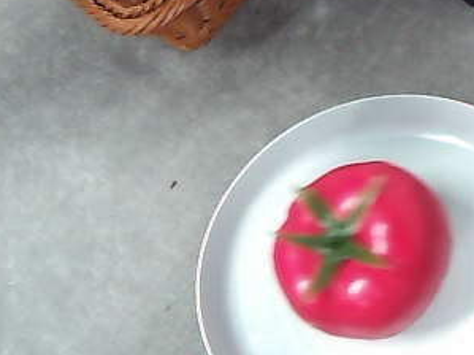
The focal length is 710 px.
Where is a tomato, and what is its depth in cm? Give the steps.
Position in the image: (362, 251)
Edge pixels: (323, 330), (403, 170)
Apparent span = √((403 - 323)² + (330 - 170)²) = 179 px
True span ≈ 8.0 cm
Depth = focal length · true span / apparent span = 710 · 8.0 / 179 = 31.7 cm
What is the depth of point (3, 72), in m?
0.504
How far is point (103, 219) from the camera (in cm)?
42.8
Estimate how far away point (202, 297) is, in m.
0.363
